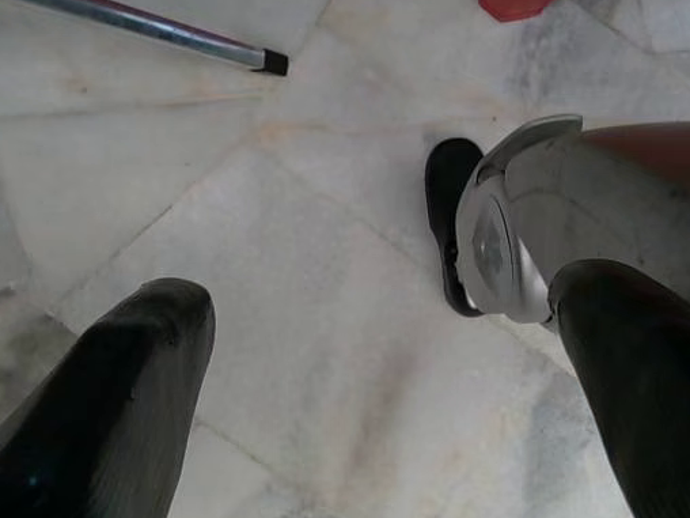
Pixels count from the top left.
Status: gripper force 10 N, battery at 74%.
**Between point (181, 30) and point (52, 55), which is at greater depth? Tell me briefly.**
In this photo, of point (181, 30) and point (52, 55), the more distant one is point (52, 55).

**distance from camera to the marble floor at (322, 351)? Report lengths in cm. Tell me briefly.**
The marble floor at (322, 351) appears at a camera distance of 62.0cm.

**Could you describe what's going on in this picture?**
A camera looks down past two dark gripper fingers at a pale, veined stone floor. A shiny silver object with a black part sits on the right, and a metallic rod with a black tip reaches in from the top left. A bit of something red shows at the top edge.

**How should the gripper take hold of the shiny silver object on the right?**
Close the jaws gently around a narrow part of it and keep a steady grip, since its polished surface could be slippery.

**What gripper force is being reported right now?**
The reported gripper force is 10 N.

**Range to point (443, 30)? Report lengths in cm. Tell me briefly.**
Point (443, 30) appears at a camera distance of 58.7cm.

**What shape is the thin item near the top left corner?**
It is a long, straight rod shape.

